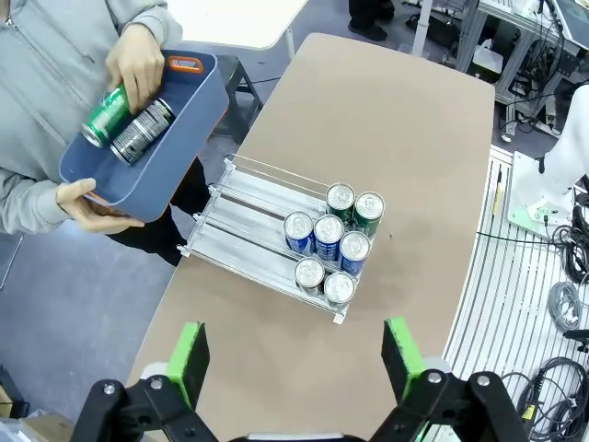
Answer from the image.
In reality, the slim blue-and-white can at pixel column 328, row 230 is 0.043 m wide.
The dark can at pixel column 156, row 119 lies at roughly 0.483 m from the camera.
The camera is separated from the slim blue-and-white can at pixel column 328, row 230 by 0.554 m.
